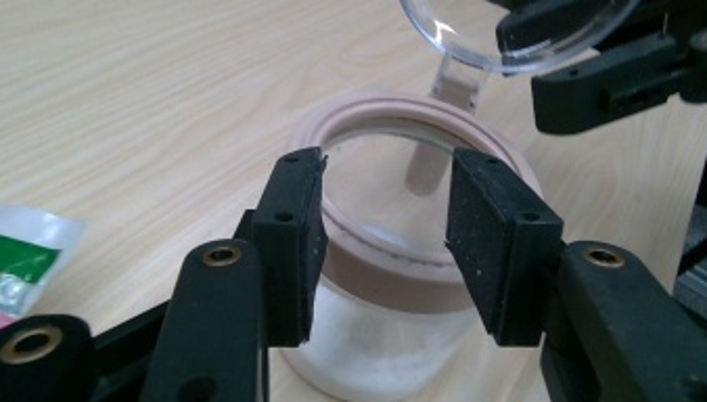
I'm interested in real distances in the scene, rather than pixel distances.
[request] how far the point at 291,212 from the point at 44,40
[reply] around 31.8cm
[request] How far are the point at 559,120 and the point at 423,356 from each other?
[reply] around 8.8cm
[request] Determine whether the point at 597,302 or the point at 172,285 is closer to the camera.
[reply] the point at 597,302
